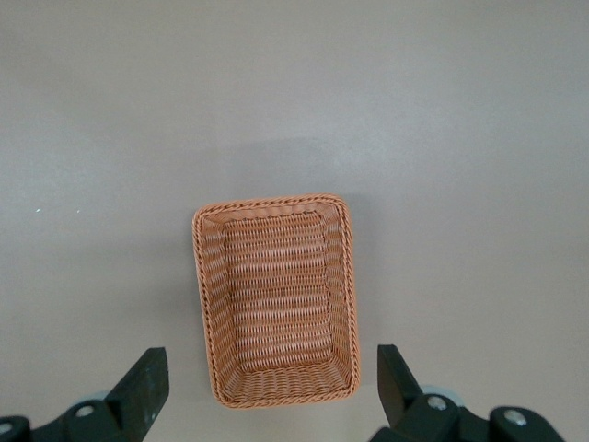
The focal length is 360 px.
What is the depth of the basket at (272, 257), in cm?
58.7
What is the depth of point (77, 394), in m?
0.641
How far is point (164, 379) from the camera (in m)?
0.146
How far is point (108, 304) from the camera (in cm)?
62.5
